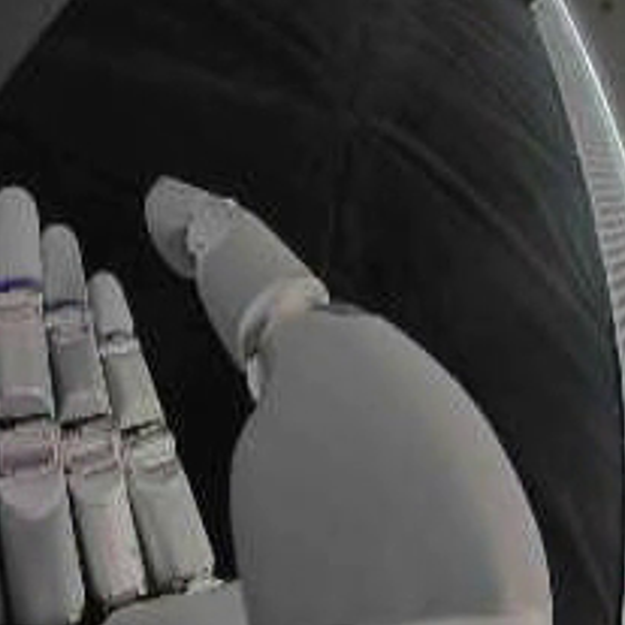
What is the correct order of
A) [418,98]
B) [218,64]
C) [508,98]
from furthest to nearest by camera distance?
[508,98], [418,98], [218,64]

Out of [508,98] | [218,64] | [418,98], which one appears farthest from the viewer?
[508,98]

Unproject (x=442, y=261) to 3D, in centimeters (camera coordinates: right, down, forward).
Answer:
(32.1, -10.2, 98.9)

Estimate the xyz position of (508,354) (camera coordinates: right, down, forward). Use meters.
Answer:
(0.519, 0.080, 1.020)

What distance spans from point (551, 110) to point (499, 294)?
3.867 ft

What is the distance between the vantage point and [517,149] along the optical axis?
4.591 ft

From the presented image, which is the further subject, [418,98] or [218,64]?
[418,98]

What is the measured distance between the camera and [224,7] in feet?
3.061

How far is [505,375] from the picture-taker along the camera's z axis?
3.253ft

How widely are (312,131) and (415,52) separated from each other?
2.006ft

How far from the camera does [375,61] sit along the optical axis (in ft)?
3.723

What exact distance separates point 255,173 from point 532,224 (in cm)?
98.1

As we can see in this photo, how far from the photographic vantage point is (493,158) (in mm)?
1283

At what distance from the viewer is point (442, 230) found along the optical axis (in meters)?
1.024

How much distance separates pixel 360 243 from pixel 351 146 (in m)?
0.216

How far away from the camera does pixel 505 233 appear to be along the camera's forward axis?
1.176 m

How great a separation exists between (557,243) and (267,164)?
109.5 centimetres

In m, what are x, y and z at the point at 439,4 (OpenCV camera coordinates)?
(0.565, -1.012, 1.511)

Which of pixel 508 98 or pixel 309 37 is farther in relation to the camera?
pixel 508 98

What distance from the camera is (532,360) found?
1.069m

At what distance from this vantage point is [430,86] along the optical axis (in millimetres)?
1232

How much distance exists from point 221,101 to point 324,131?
248mm

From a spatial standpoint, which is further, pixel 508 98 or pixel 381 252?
pixel 508 98
